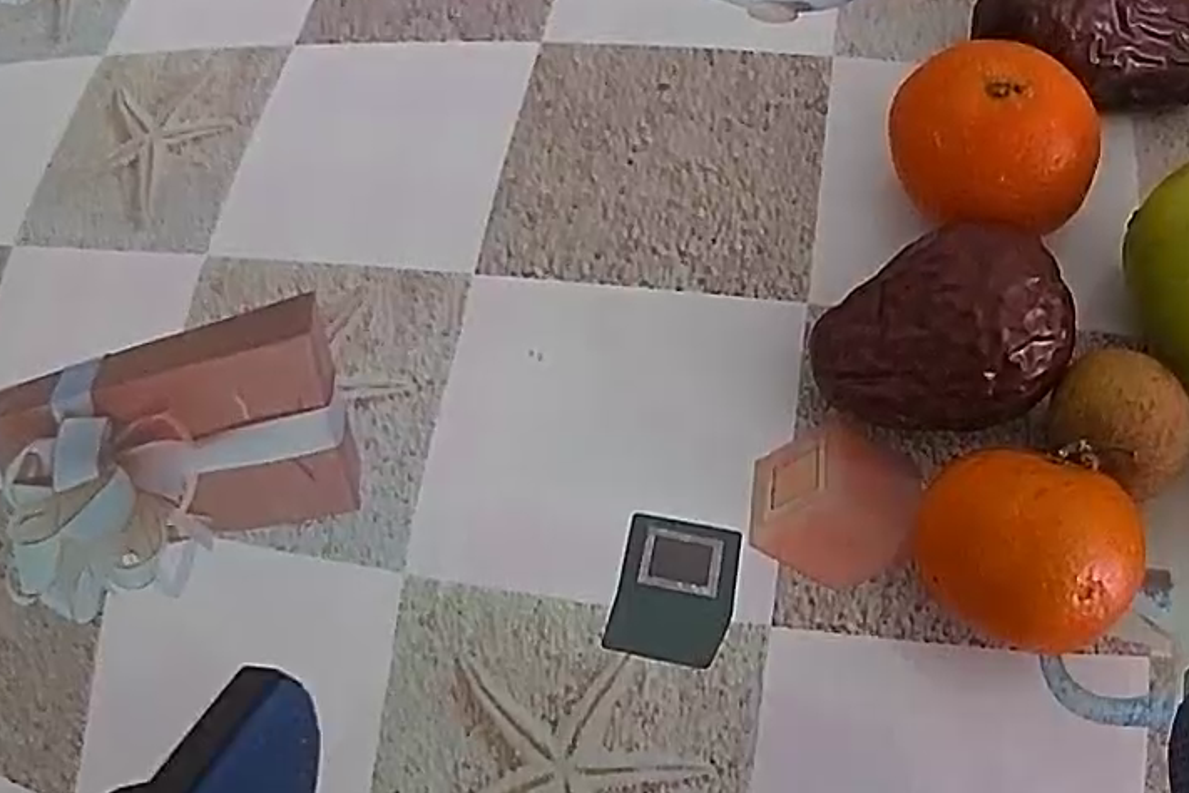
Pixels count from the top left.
What's the wrinkled brown date at [964, 325]'s width (cm)? A rough figure will do. Leave out the unit. 4
Say how far the orange at [990, 129] is from the wrinkled brown date at [964, 325]. Use cm. A rough figure will do. Leave out the unit. 4
